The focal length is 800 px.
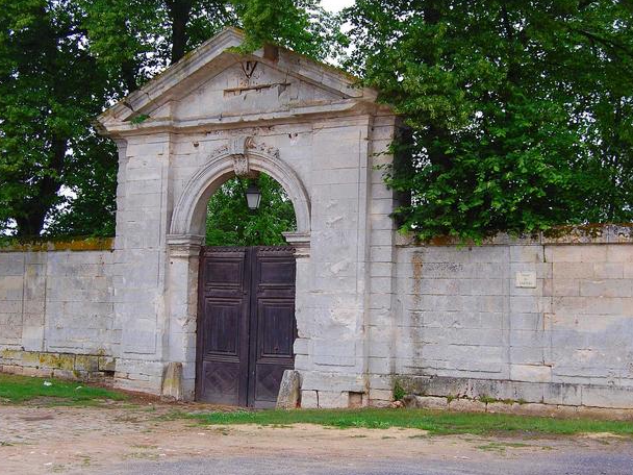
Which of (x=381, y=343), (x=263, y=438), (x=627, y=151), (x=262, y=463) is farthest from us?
(x=627, y=151)

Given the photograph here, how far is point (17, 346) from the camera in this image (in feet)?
50.3

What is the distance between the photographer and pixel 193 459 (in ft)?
25.4

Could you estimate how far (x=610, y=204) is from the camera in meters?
12.7

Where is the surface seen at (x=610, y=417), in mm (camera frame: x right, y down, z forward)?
(3765, 2299, 10199)

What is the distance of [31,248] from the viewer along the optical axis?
15285 mm

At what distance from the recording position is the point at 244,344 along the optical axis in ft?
42.5

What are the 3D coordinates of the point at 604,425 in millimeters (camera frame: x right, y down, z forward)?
(3474, 2268, 9616)

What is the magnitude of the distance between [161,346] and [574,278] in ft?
21.8

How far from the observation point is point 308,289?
12124mm

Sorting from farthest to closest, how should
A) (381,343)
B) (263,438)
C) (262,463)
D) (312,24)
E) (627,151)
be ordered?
(312,24), (627,151), (381,343), (263,438), (262,463)

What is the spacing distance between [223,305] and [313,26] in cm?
803

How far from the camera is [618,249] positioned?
1035 centimetres

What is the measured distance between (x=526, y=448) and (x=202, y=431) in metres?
3.92

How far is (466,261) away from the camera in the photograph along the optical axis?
11225 mm

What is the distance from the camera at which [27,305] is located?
15259 millimetres

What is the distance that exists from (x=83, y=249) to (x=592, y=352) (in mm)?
9013

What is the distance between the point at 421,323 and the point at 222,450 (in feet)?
13.4

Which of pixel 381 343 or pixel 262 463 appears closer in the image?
pixel 262 463

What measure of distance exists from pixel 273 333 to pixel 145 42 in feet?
20.0

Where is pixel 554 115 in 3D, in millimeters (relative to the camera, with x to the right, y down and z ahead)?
(3257, -1674, 10925)

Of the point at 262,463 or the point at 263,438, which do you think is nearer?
the point at 262,463
